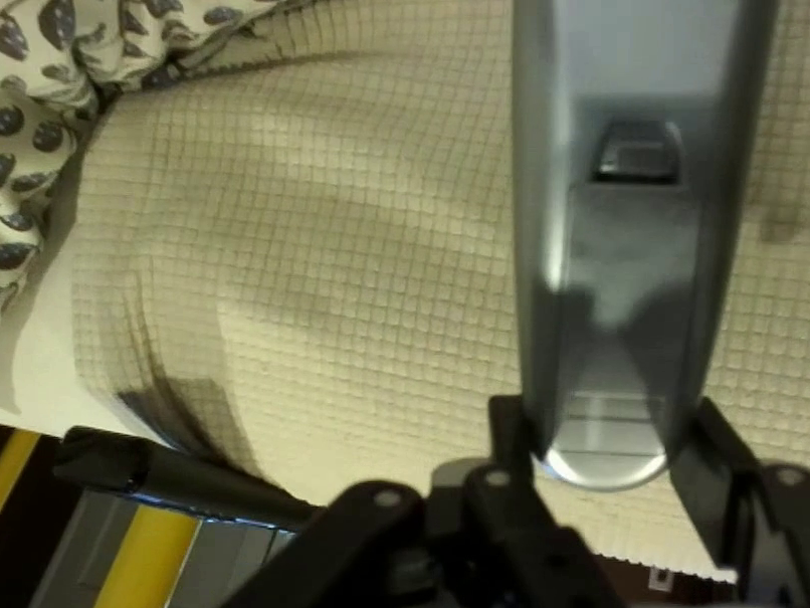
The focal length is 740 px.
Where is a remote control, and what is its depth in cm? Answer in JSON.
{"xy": [632, 241], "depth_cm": 12.4}
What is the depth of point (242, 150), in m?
0.32
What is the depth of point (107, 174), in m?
0.33
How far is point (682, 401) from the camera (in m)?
0.14
